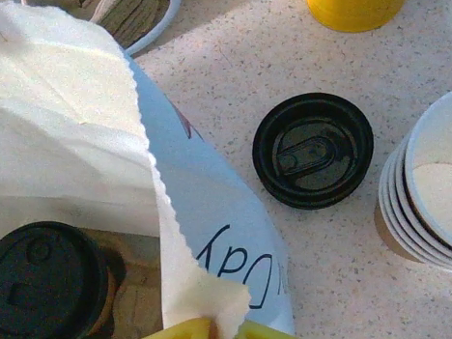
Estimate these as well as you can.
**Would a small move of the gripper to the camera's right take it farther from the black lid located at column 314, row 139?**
No

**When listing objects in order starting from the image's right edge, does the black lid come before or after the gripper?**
Before

